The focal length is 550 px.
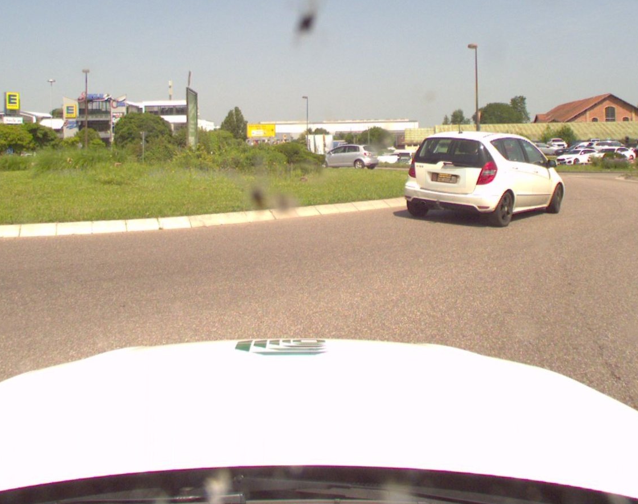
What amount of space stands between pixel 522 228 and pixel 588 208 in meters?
4.16

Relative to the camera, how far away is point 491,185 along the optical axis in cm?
908

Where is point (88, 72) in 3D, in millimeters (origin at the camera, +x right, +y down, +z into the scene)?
(-19520, -14601, 43047)

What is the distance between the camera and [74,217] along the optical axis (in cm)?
848

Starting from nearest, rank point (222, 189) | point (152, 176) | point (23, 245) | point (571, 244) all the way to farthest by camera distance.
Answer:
point (23, 245), point (571, 244), point (222, 189), point (152, 176)

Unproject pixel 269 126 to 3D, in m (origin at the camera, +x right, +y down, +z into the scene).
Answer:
(-4.32, -10.35, 45.22)

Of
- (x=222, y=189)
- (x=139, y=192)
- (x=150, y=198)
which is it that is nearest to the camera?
(x=150, y=198)

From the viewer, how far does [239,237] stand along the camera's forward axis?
7908 mm

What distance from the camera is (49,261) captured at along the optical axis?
636 centimetres

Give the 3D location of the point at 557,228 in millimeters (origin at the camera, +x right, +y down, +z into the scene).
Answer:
(3794, -436, 9404)

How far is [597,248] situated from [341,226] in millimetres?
3543

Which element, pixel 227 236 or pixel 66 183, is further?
pixel 66 183

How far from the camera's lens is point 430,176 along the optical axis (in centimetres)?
932

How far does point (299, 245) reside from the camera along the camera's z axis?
753cm

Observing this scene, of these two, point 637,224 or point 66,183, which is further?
point 66,183

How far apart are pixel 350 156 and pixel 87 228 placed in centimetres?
2693

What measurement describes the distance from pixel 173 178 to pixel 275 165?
3375 mm

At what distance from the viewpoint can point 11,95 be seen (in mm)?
58161

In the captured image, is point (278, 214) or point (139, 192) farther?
point (139, 192)

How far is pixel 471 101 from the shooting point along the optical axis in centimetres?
3642

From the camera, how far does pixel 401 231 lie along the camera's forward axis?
28.5 feet

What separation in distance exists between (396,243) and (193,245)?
2740mm

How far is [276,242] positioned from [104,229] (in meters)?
2.81
